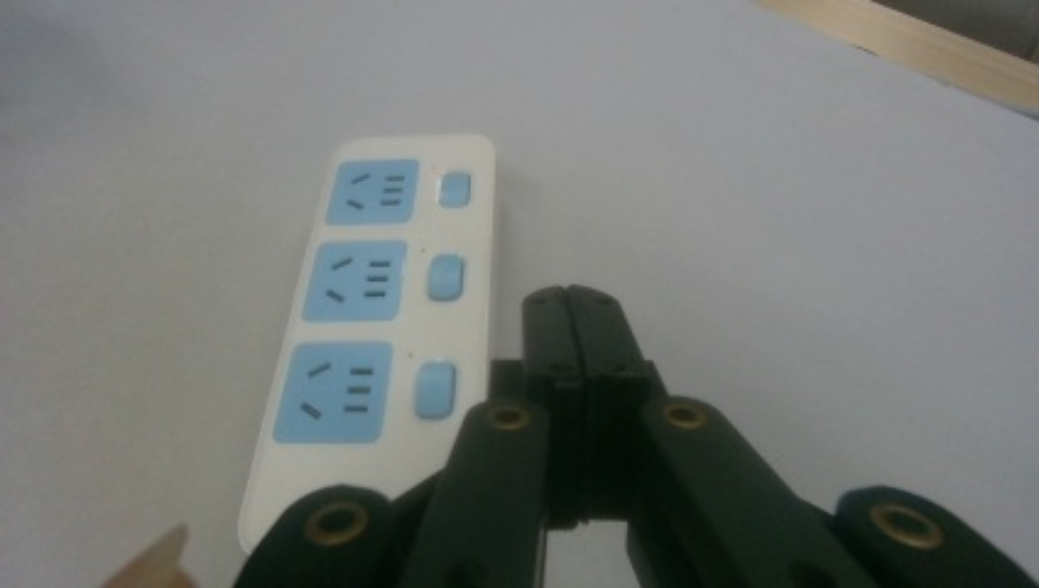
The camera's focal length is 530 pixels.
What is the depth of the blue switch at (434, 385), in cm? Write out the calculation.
Physical span ≈ 1.8 cm
Opposite edges: (434, 361), (434, 417)
Apparent span = 417 - 361 = 56 px
Distance = focal length · physical span / apparent span = 530 · 1.8 / 56 = 17.0 cm
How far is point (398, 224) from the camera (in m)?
0.202
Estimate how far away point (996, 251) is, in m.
0.248
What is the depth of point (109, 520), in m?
0.179
